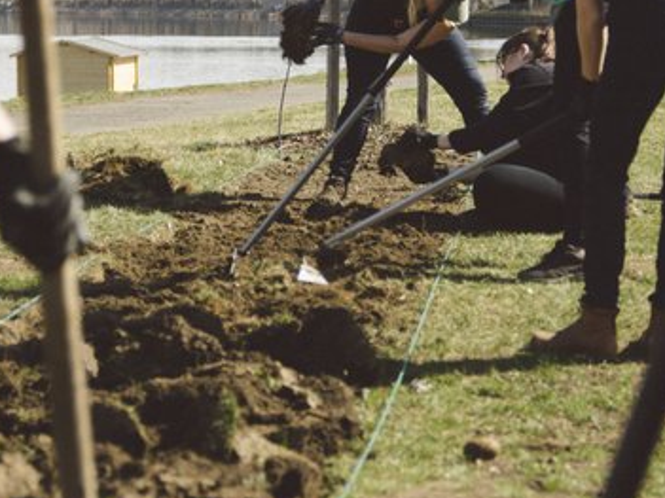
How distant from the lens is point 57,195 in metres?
2.12

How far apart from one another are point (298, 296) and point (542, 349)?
1.19 m

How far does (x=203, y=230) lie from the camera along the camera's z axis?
25.8 feet

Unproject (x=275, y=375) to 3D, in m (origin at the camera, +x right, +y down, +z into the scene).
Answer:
(-0.17, 0.38, 4.63)

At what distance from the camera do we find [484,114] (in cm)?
851

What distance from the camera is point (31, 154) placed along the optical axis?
2152 mm

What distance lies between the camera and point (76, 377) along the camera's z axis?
7.32ft

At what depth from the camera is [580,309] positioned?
5414mm

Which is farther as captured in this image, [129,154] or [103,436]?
[129,154]

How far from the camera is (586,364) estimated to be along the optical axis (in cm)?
519

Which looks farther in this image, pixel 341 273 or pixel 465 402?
pixel 341 273

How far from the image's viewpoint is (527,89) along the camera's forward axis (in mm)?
8051

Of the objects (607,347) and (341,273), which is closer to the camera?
(607,347)

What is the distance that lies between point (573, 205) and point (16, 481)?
163 inches

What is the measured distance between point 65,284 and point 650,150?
1065cm

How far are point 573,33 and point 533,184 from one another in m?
1.28

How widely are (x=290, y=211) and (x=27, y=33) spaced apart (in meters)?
6.13

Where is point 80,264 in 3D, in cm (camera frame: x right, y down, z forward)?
(-117, 7, 700)

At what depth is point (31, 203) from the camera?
6.89 ft

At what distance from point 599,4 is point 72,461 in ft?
11.7

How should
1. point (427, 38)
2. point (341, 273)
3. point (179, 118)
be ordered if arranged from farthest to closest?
point (179, 118) → point (427, 38) → point (341, 273)

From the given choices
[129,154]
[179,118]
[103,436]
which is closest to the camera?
[103,436]

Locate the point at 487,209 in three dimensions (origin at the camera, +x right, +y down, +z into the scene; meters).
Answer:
(0.82, -0.21, 7.99)
